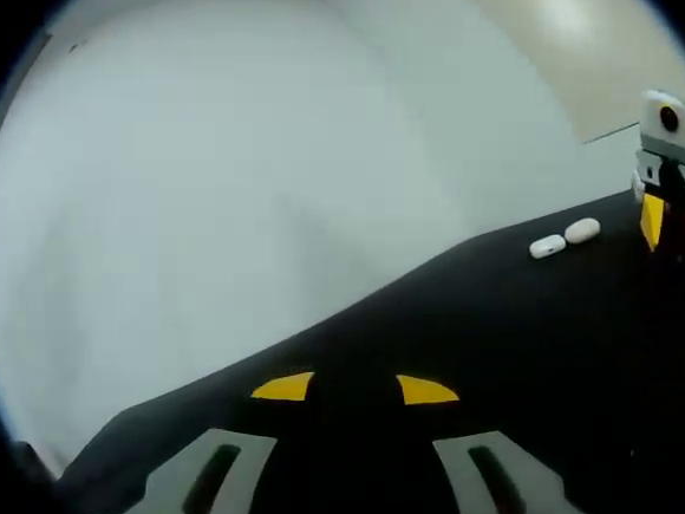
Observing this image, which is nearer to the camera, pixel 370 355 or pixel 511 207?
pixel 370 355

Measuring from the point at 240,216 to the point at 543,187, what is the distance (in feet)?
2.662

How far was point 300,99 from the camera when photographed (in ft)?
2.106

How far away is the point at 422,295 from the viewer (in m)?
0.401

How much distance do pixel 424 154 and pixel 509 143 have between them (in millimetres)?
309

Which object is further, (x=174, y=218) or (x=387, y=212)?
(x=387, y=212)

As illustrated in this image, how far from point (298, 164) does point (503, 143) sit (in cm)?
59.5

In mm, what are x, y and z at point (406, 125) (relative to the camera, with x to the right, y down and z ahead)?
(223, -468, 782)

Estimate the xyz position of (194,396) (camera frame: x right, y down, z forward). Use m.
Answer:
(-0.259, 0.236, 0.325)

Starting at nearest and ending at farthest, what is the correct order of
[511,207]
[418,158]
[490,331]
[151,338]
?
[490,331] → [151,338] → [511,207] → [418,158]

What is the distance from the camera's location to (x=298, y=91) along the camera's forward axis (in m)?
0.643

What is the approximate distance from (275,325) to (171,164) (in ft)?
1.558

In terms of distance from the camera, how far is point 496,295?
0.840ft

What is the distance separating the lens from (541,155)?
0.484m

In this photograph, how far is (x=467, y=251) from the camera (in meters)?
0.602

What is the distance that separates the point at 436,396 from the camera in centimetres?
8.2

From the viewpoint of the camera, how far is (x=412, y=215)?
73.1cm

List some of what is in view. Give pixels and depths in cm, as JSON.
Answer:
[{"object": "black table", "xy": [464, 326], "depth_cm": 22.4}, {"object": "pale wall", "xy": [265, 171], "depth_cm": 58.1}]
